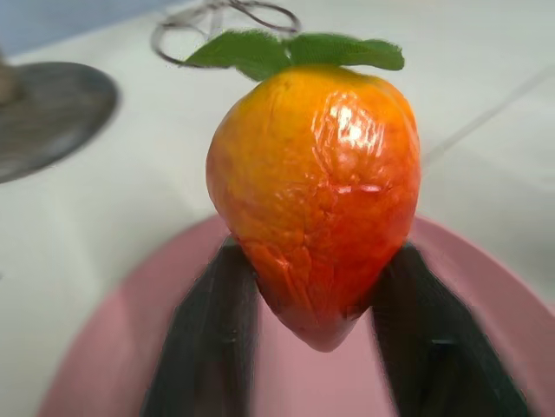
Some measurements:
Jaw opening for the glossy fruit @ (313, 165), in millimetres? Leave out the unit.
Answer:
46
